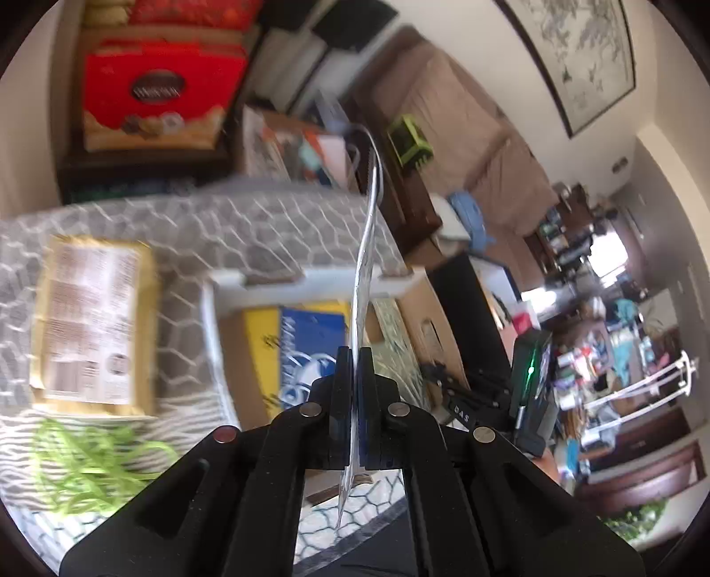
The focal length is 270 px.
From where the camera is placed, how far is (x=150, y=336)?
0.162m

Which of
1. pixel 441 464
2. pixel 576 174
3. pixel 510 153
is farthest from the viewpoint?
pixel 576 174

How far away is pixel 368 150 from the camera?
73.8 centimetres

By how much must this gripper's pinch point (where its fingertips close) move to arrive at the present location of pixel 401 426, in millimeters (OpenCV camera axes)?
(14, 5, -60)

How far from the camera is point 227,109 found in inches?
17.66

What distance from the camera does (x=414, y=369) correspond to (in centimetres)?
31.4

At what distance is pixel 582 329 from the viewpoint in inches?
59.89

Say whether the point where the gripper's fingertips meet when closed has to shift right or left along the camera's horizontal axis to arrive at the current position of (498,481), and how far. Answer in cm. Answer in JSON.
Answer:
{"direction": "right", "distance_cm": 3.5}

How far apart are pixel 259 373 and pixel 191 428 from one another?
80 millimetres

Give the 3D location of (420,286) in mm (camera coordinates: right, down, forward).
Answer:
(86, 0, 338)

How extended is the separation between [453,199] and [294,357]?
3.288 ft

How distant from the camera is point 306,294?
25.2 cm

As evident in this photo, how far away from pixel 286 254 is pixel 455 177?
3.225ft

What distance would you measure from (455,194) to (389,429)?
1.140 m

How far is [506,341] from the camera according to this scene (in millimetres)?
417

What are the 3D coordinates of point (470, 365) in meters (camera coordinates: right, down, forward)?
(0.190, 0.126, 0.400)

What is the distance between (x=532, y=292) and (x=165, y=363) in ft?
6.374

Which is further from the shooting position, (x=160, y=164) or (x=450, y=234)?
(x=450, y=234)

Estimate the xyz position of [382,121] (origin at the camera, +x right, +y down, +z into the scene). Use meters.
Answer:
(0.097, -0.528, 0.764)

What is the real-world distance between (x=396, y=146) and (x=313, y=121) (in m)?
0.417

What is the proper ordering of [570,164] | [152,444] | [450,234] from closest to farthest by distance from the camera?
[152,444] < [450,234] < [570,164]

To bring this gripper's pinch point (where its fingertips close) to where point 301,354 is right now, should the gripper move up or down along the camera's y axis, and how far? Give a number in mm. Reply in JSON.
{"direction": "down", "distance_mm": 29}

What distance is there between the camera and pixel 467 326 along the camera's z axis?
1.346 feet

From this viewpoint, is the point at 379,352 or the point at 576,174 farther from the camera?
the point at 576,174

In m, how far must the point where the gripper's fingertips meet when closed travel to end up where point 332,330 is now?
0.146

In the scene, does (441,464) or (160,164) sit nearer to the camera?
(441,464)

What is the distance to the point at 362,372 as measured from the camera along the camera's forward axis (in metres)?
0.098
